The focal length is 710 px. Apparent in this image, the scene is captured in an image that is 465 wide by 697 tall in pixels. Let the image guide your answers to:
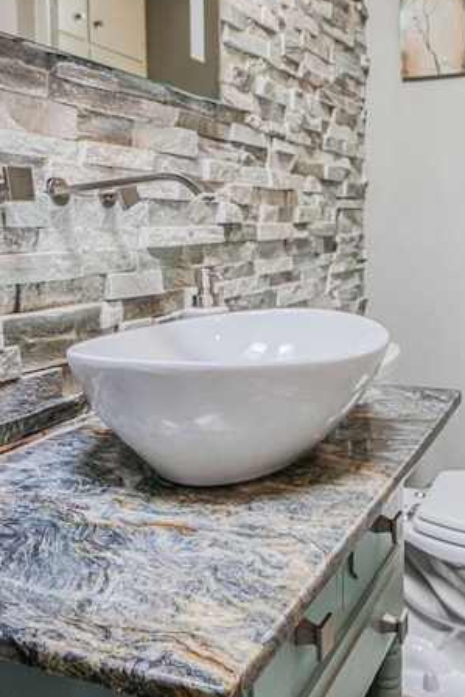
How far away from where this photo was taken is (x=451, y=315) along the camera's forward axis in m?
2.10

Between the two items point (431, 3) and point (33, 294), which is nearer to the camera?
point (33, 294)

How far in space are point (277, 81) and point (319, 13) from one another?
12.7 inches

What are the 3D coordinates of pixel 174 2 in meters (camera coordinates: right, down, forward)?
(-0.10, -0.62, 1.22)

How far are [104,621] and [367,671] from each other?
0.56 meters

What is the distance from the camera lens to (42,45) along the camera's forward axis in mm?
966

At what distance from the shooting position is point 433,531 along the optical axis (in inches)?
63.7

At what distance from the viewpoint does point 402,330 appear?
2189 millimetres

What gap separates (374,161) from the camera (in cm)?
214

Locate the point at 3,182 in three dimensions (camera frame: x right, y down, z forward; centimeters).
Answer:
(-29, -21, 91)

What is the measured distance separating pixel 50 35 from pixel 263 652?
33.4 inches

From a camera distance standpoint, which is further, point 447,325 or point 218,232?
point 447,325

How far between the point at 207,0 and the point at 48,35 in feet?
1.45

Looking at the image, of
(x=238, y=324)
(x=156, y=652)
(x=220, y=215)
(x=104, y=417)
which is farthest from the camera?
(x=220, y=215)

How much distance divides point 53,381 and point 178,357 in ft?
0.61

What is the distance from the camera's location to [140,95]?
1166 mm

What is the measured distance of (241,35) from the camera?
4.68 ft

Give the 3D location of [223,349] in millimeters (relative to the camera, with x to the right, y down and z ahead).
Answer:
(-12, -4, 1151)

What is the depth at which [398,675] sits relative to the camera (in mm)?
1174

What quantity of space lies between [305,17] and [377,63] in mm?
481

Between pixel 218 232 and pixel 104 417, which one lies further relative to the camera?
pixel 218 232

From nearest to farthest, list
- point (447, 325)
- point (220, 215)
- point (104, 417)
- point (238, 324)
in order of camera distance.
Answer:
point (104, 417)
point (238, 324)
point (220, 215)
point (447, 325)

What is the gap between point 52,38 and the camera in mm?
990
